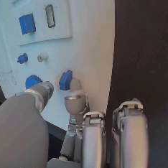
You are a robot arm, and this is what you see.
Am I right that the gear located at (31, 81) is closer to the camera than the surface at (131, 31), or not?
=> no
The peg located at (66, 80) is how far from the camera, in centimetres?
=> about 14.5 centimetres
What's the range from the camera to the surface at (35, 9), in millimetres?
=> about 116 millimetres
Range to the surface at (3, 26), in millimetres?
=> about 154 millimetres
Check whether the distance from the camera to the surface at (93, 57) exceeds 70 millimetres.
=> yes
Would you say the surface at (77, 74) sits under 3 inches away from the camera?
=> no
